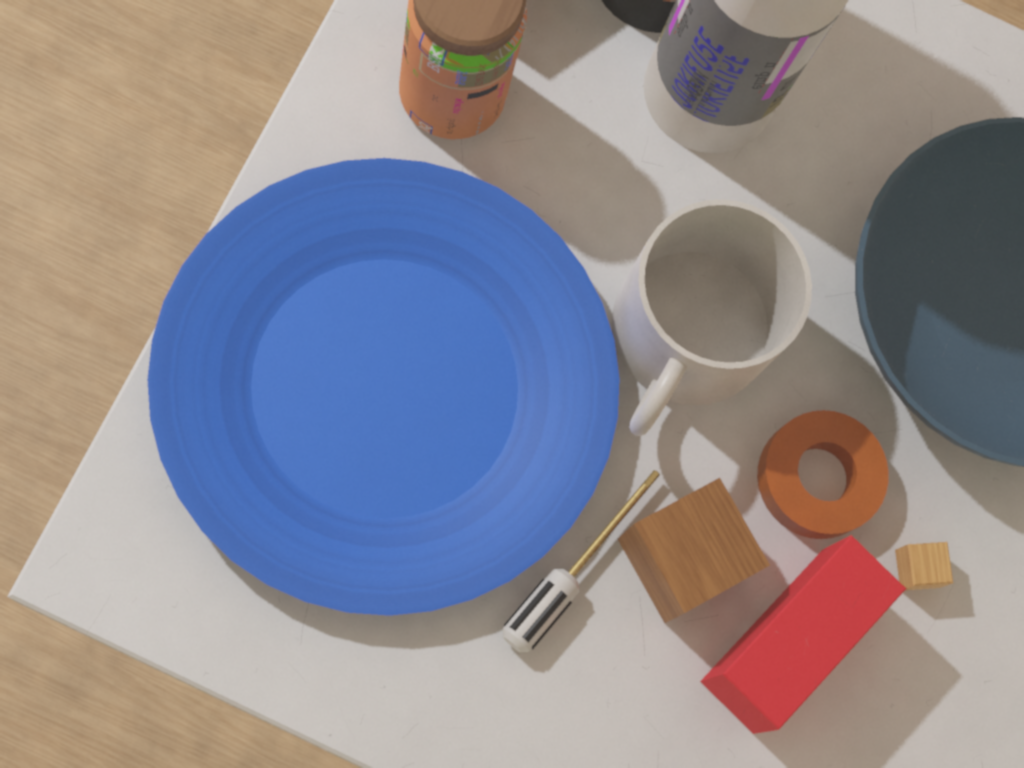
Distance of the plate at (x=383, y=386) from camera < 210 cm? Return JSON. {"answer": true}
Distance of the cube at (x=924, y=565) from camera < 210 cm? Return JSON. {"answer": true}
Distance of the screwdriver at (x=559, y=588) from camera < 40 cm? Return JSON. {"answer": false}
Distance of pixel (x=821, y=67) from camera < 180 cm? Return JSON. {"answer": true}
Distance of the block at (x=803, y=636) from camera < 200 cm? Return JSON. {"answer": true}
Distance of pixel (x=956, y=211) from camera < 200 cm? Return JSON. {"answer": true}
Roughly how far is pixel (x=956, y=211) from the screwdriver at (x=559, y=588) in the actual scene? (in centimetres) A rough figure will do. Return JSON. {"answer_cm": 31}
